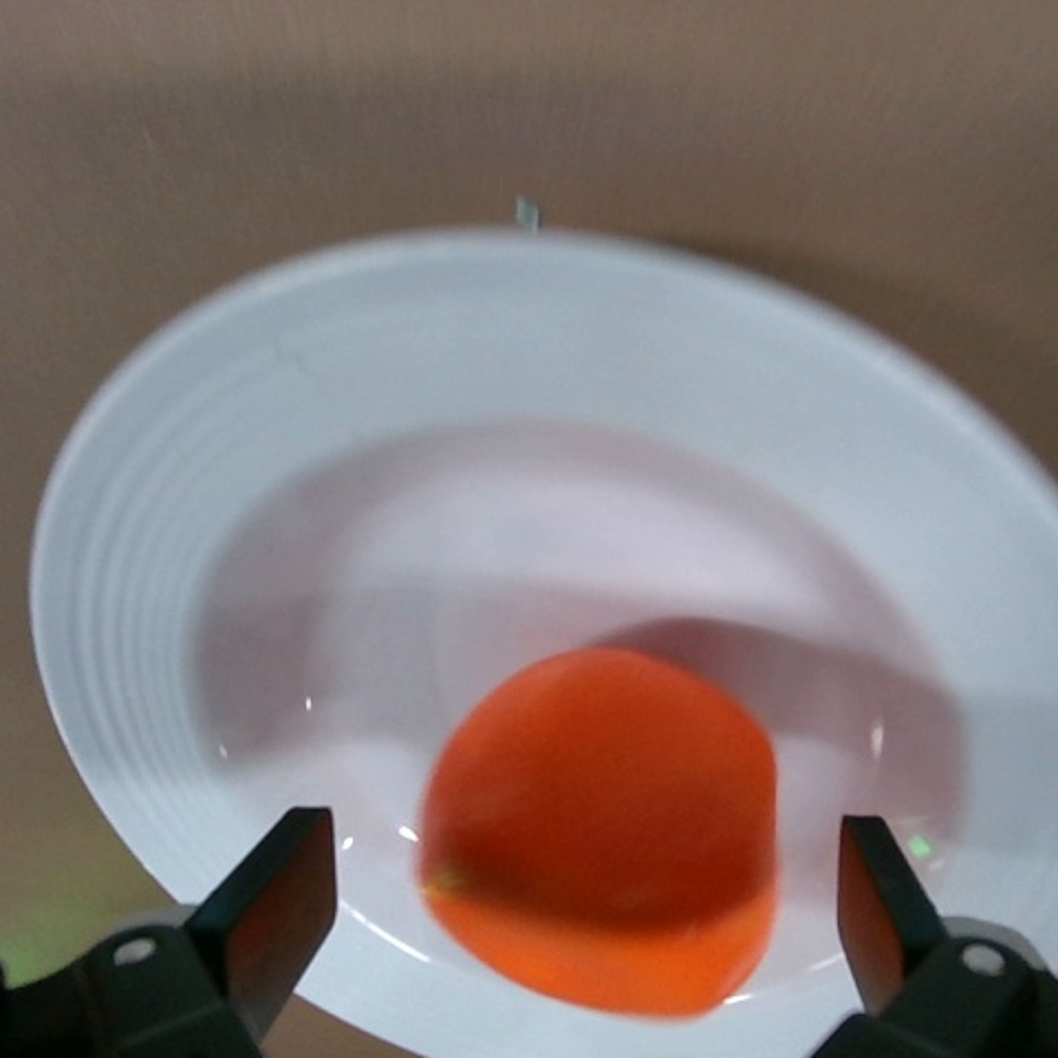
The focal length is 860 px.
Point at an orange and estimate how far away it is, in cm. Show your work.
Location: (600, 829)
Edges: (424, 795), (777, 860)
Size in the image = √((777 − 424)² + (860 − 795)²) = 359 px
Actual size ≈ 6.7 cm
Depth = focal length × actual size / size in the image = 860 × 6.7 / 359 = 16.1 cm
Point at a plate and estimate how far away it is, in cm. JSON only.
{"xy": [217, 477], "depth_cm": 15.1}
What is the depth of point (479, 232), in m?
0.148
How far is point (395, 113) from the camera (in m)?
0.141
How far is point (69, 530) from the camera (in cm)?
15.5
